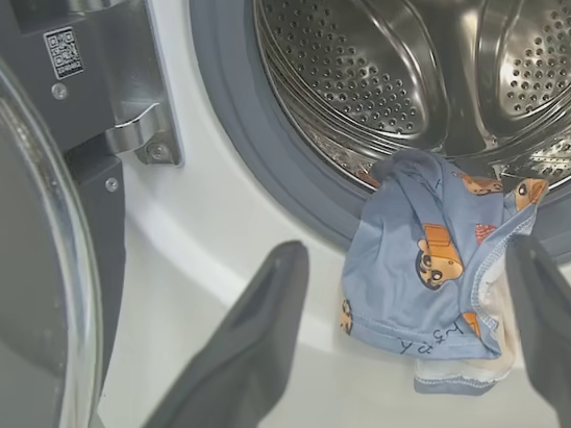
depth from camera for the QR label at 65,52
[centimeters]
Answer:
25.0 cm
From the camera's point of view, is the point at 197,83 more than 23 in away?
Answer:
No
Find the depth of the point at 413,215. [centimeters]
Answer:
35.2 cm
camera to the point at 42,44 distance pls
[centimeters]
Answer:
23.7 cm
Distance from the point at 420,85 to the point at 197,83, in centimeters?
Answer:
36.5 cm
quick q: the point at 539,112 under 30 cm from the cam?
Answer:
No
